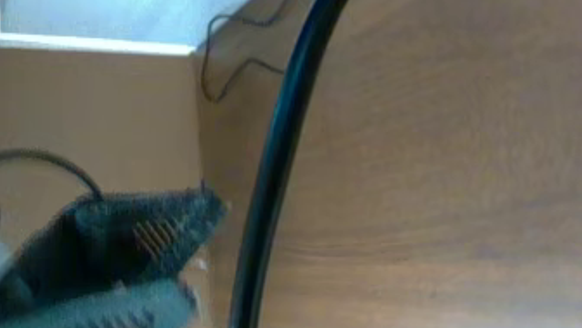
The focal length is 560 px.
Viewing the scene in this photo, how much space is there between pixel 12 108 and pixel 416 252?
2.359 ft

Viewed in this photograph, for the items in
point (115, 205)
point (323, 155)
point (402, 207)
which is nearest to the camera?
point (115, 205)

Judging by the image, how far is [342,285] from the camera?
0.721 m

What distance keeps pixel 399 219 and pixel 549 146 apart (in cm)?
19.0

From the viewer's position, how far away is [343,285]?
717 millimetres

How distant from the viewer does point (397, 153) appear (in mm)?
638

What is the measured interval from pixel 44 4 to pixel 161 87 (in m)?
0.281

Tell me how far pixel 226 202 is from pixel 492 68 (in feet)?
1.884

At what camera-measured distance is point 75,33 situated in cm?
97.8

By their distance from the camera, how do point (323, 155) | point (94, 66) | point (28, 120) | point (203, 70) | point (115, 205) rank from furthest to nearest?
point (203, 70)
point (94, 66)
point (28, 120)
point (323, 155)
point (115, 205)

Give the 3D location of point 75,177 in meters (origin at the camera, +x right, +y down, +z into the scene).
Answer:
(-0.385, 0.024, 0.974)

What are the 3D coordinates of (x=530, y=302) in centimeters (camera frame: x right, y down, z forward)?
(20.6, 12.1, 49.7)

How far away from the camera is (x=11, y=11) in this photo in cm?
86.5

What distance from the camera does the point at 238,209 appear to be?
961 millimetres

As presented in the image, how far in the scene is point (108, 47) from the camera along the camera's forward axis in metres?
1.037

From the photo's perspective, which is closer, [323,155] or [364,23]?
[364,23]

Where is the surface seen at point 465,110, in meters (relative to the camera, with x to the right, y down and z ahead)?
(0.164, -0.049, 0.562)

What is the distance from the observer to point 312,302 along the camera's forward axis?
77.4 centimetres

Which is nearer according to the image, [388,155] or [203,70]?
[388,155]

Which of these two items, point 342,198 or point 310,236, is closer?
point 342,198

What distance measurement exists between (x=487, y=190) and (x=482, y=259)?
0.215 feet

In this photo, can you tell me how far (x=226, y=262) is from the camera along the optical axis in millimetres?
993

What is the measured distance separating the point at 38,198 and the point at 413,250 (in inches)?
25.80
